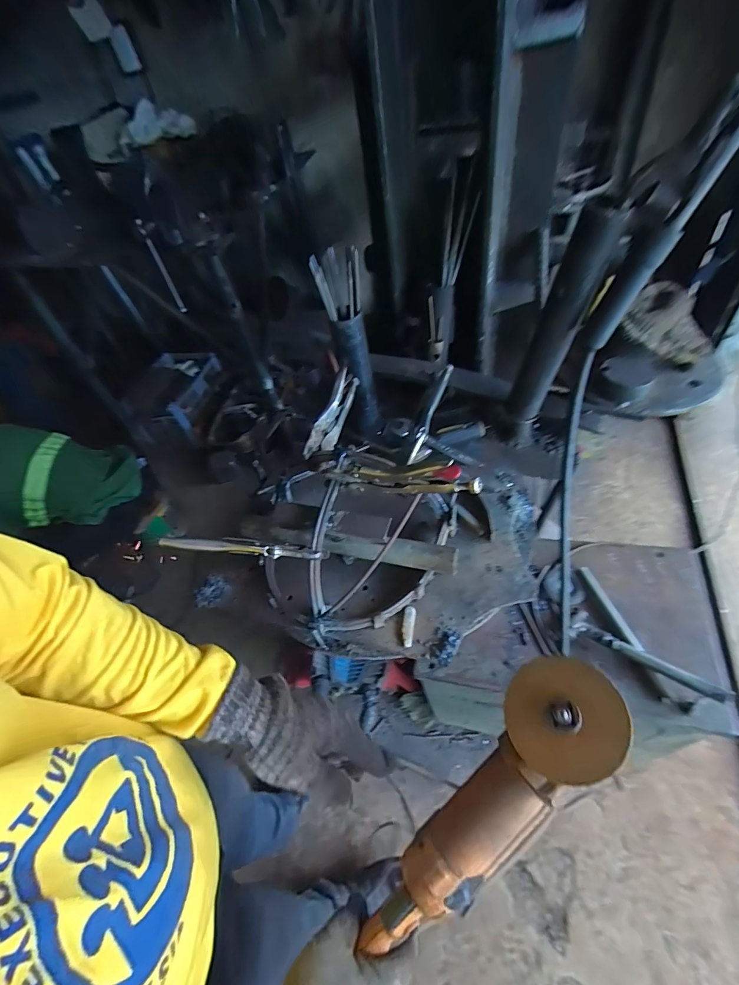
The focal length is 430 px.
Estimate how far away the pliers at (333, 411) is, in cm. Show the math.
Edges: (345, 366), (307, 460)
Real span across the line of sight ≈ 14.1 cm
Apparent span = √((345 - 307)² + (460 - 366)²) = 101 px
Distance from the camera = focal length · real span / apparent span = 430 · 14.1 / 101 = 60.0 cm
